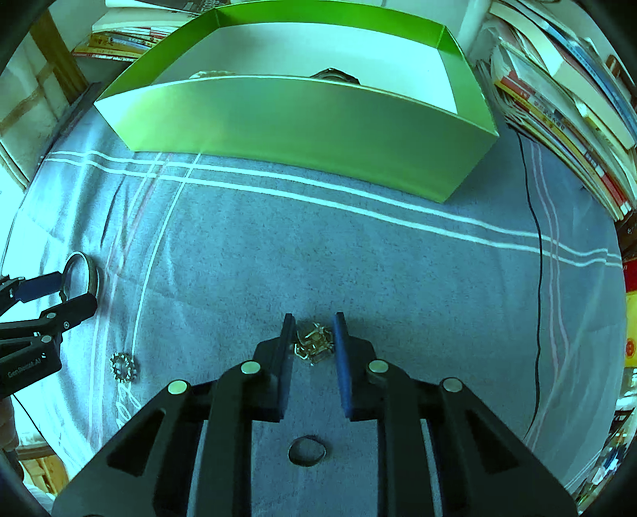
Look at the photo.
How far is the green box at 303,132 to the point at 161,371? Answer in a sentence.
The real-world distance between the green box at 303,132 and the point at 161,371 is approximately 6.6 inches.

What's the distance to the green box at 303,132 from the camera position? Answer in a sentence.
The photo places the green box at 303,132 at a depth of 4.9 inches.

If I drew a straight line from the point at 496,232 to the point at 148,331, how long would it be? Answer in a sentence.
Measured in 3D, the distance from the point at 496,232 to the point at 148,331 is 9.9 inches.

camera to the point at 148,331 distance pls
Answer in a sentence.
Relative to the camera, the point at 148,331 sits at a depth of 5.0 inches.

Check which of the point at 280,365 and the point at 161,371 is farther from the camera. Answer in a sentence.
Measured from the camera, the farther of the point at 280,365 and the point at 161,371 is the point at 161,371.

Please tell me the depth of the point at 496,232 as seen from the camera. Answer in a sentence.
The photo places the point at 496,232 at a depth of 5.8 inches.

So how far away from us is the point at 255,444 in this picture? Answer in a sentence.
The range from the camera to the point at 255,444 is 4.3 inches.

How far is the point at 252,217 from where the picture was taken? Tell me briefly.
The point at 252,217 sits 5.9 inches from the camera.

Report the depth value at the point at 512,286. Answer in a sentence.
As far as I can tell, the point at 512,286 is 5.3 inches from the camera.

